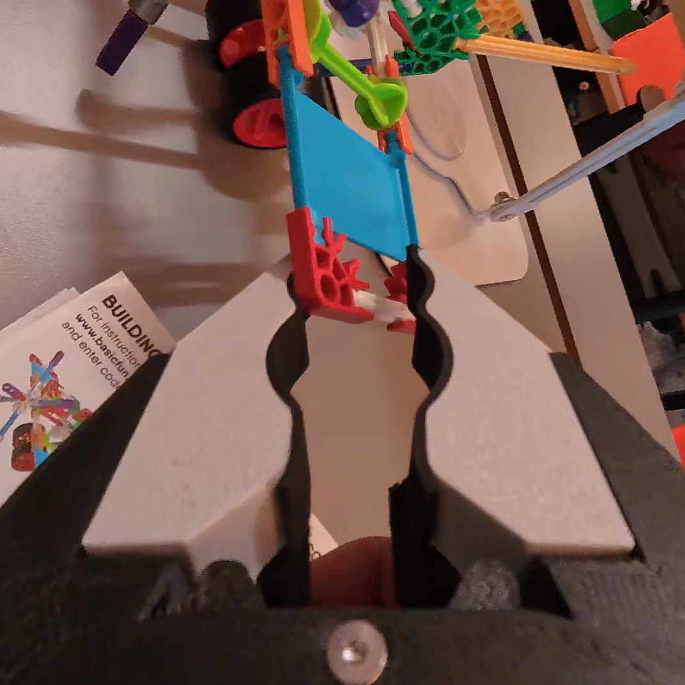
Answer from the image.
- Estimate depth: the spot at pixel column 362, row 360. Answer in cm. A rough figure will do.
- Approx. 24 cm
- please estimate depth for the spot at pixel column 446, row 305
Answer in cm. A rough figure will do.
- Approx. 11 cm
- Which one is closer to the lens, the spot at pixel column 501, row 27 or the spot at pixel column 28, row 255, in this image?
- The spot at pixel column 28, row 255
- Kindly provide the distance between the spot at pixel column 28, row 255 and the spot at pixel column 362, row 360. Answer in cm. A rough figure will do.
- Approx. 14 cm
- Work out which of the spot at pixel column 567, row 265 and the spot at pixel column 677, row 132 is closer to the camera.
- The spot at pixel column 567, row 265
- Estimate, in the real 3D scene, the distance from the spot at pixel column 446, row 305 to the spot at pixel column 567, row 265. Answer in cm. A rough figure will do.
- Approx. 37 cm
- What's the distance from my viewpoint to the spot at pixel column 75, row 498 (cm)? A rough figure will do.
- Approx. 7 cm
